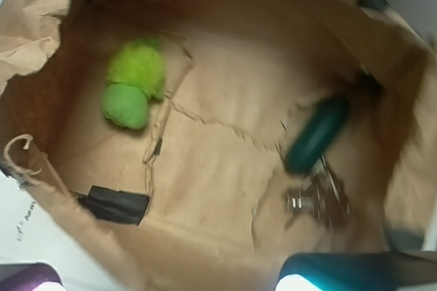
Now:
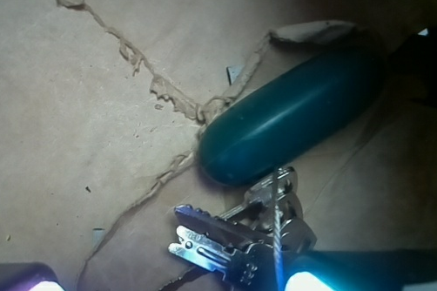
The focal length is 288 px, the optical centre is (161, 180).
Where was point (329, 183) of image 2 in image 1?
[343, 155]
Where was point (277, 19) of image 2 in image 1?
[296, 92]
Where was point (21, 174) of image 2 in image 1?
[215, 197]
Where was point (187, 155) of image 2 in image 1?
[278, 166]
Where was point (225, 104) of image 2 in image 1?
[285, 137]
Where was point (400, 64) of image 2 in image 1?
[359, 91]
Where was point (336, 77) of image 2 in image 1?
[330, 118]
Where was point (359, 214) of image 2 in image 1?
[361, 164]
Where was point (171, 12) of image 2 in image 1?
[250, 108]
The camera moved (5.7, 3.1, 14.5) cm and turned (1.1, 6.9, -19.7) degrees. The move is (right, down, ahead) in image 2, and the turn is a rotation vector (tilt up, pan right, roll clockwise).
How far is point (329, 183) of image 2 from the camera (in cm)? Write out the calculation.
Same point in image 1: (343, 155)
Lens distortion: too large to triangulate
Depth by eye ≈ 10.7 cm
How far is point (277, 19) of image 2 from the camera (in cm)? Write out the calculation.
Same point in image 1: (296, 92)
Lens distortion: too large to triangulate
Depth by eye ≈ 10.9 cm
